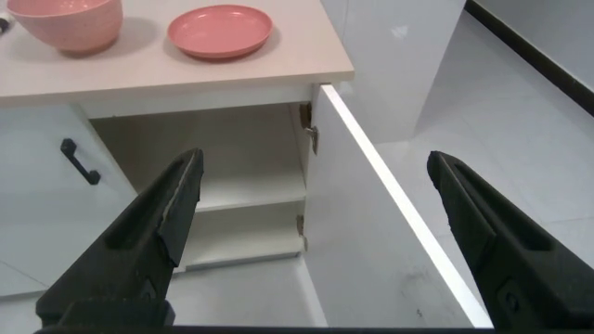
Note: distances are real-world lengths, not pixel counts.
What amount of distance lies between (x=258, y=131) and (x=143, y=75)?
448 mm

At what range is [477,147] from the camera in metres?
1.473

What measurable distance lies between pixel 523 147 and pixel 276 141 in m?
1.314

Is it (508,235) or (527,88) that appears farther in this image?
(527,88)

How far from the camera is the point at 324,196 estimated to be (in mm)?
619

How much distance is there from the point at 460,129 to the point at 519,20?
3.112 ft

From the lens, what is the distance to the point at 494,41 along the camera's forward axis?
6.569ft

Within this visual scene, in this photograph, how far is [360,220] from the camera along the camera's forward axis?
45.1 centimetres

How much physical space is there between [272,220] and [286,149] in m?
0.292

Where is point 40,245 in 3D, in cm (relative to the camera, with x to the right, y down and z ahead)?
(-65.1, 20.9, 78.1)

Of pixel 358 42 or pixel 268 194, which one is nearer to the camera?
pixel 268 194

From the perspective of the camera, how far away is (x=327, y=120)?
0.492 meters

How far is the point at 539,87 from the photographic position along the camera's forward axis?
5.687ft

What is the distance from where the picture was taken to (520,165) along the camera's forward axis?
140.0 cm

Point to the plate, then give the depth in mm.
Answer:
(220,30), 529 mm

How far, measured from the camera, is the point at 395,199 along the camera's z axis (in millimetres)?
345

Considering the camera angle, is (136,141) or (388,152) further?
(388,152)

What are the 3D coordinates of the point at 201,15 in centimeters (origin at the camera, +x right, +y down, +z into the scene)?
(-16.6, -27.0, 55.1)
